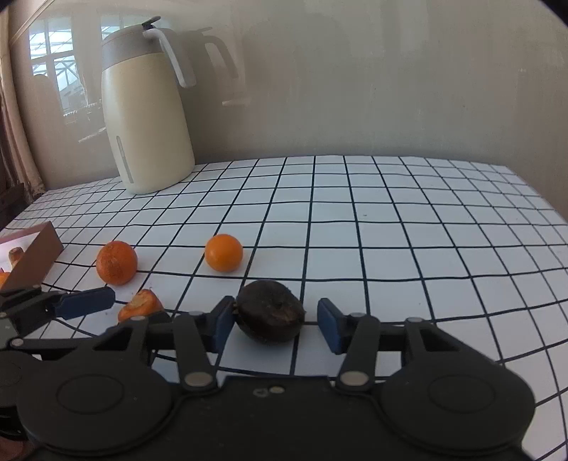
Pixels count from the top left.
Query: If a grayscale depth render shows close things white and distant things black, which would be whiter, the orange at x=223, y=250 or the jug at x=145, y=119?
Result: the orange
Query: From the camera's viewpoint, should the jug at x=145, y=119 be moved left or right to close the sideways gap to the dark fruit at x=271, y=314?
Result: right
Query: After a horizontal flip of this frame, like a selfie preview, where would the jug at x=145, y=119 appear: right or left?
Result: right
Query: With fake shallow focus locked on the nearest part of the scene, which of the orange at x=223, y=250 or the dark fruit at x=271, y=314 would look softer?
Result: the orange
